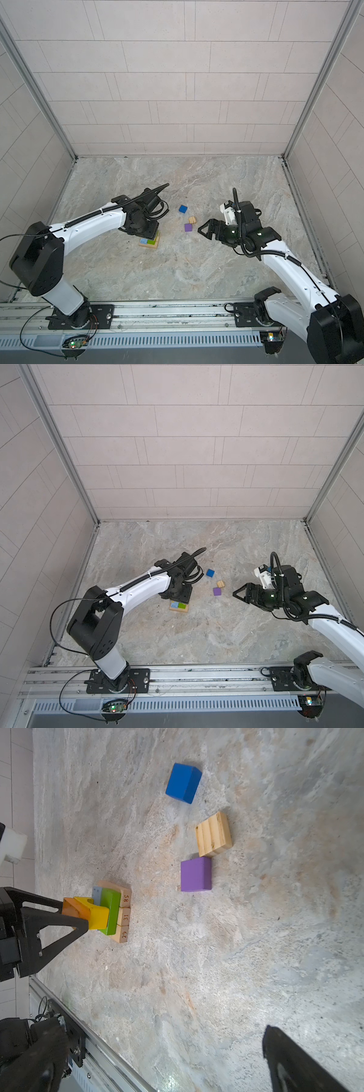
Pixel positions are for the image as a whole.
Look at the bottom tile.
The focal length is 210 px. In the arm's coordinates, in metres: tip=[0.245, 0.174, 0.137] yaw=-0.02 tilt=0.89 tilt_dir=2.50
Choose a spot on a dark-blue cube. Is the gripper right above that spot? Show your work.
Dark-blue cube: at (182, 783)
Spot straight below the gripper: (263, 981)
Error right in the image: about -0.072 m
Error up in the image: about 0.185 m
Image right, in the arm's axes = (cos(yaw), sin(yaw)) = (cos(-0.02), sin(-0.02)) = (1.000, -0.020)
Image up, in the arm's axes = (-sin(yaw), cos(yaw)) = (0.020, 1.000)
Move = error right * image right + error up * image up = -0.072 * (1.000, -0.020) + 0.185 * (0.020, 1.000) = (-0.068, 0.186) m
Goal = tip + move = (0.245, 0.174) + (-0.068, 0.186) = (0.177, 0.360) m
Distance to move = sqrt((-0.068)^2 + 0.186^2) = 0.198 m
Lined up (within 0.02 m)? 0.198 >= 0.02, so no
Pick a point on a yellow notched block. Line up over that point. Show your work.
Yellow notched block: at (98, 916)
Spot straight below the gripper: (263, 981)
Error right in the image: about -0.200 m
Error up in the image: about 0.055 m
Image right, in the arm's axes = (cos(yaw), sin(yaw)) = (cos(-0.02), sin(-0.02)) = (1.000, -0.020)
Image up, in the arm's axes = (-sin(yaw), cos(yaw)) = (0.020, 1.000)
Move = error right * image right + error up * image up = -0.200 * (1.000, -0.020) + 0.055 * (0.020, 1.000) = (-0.199, 0.059) m
Goal = tip + move = (0.245, 0.174) + (-0.199, 0.059) = (0.046, 0.233) m
Distance to move = sqrt((-0.199)^2 + 0.059^2) = 0.208 m
Already lined up (within 0.02 m)? 0.208 >= 0.02, so no
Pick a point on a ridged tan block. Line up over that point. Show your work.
Ridged tan block: at (213, 833)
Spot straight below the gripper: (263, 981)
Error right in the image: about -0.038 m
Error up in the image: about 0.126 m
Image right, in the arm's axes = (cos(yaw), sin(yaw)) = (cos(-0.02), sin(-0.02)) = (1.000, -0.020)
Image up, in the arm's axes = (-sin(yaw), cos(yaw)) = (0.020, 1.000)
Move = error right * image right + error up * image up = -0.038 * (1.000, -0.020) + 0.126 * (0.020, 1.000) = (-0.035, 0.127) m
Goal = tip + move = (0.245, 0.174) + (-0.035, 0.127) = (0.210, 0.301) m
Distance to move = sqrt((-0.035)^2 + 0.127^2) = 0.132 m
Already lined up (within 0.02 m)? 0.132 >= 0.02, so no
